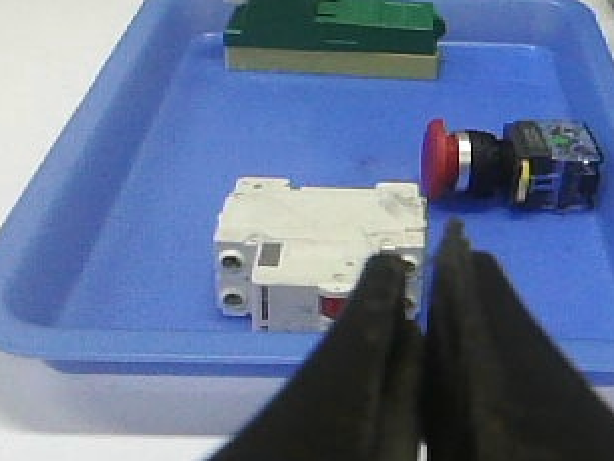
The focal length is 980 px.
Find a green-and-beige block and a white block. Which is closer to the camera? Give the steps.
Green-and-beige block: at (335, 31), depth ≈ 54.4 cm
White block: at (317, 252), depth ≈ 35.5 cm
Depths: 35.5 < 54.4
Closer: white block
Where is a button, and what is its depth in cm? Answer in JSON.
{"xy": [512, 166], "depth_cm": 43.6}
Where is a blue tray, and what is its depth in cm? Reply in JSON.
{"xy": [113, 244], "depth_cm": 40.9}
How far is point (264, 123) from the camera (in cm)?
50.3
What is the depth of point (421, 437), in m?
0.099
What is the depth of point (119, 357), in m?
0.317
